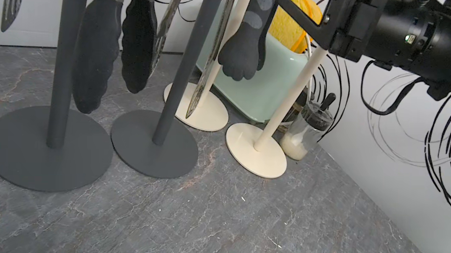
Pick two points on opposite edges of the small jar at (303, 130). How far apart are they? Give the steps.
Physical size ≈ 6.2 cm
Endpoints: (292, 122), (317, 140)
Apparent size = sqrt((317 - 292)^2 + (140 - 122)^2) = 31 px
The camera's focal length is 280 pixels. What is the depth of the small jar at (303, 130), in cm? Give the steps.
Depth = focal length * physical size / apparent size = 280 * 6.2 / 31 = 56.0 cm
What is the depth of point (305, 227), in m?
0.49
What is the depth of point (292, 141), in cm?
61.0
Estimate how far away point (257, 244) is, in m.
0.42
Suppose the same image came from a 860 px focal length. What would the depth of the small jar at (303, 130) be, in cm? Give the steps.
Depth = focal length * physical size / apparent size = 860 * 6.2 / 31 = 172.0 cm
